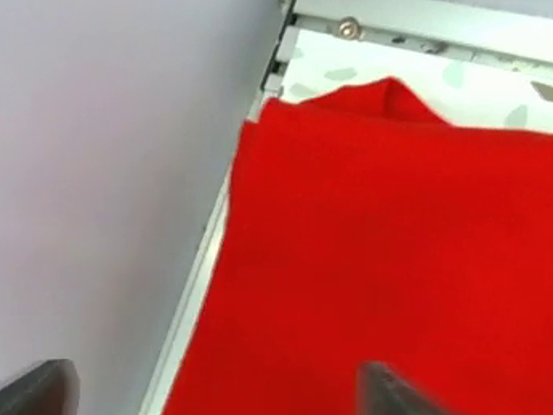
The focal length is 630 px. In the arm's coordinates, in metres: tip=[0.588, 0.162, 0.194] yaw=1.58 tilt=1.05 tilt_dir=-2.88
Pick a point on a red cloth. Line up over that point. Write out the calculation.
Red cloth: pixel (552, 281)
Going straight down, the gripper lands at: (358, 369)
Error right in the image: about 0.083 m
Error up in the image: about 0.037 m
Image right, in the arm's axes = (cos(yaw), sin(yaw)) = (cos(1.58), sin(1.58)) = (-0.009, 1.000)
Image up, in the arm's axes = (-sin(yaw), cos(yaw)) = (-1.000, -0.009)
Move = error right * image right + error up * image up = 0.083 * (-0.009, 1.000) + 0.037 * (-1.000, -0.009) = (-0.038, 0.083) m
Goal = tip + move = (0.588, 0.162) + (-0.038, 0.083) = (0.550, 0.245) m
Length of the move = sqrt((-0.038)^2 + 0.083^2) = 0.091 m
Already lined up (within 0.02 m)? 0.091 >= 0.02, so no
